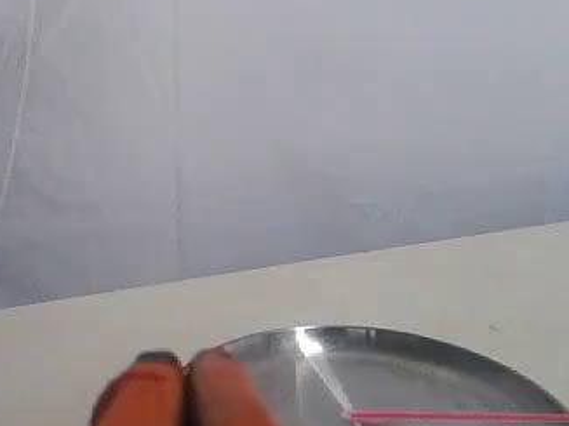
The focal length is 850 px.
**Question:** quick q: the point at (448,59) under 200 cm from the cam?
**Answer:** Yes.

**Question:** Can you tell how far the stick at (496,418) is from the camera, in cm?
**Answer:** The depth is 58.3 cm.

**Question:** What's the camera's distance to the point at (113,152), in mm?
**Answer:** 824 mm, roughly.

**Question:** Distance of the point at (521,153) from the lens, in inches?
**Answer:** 41.0 in.

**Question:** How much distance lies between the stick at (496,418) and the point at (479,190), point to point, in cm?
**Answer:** It's about 48.5 cm.

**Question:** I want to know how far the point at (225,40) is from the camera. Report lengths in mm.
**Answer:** I'd estimate 837 mm.

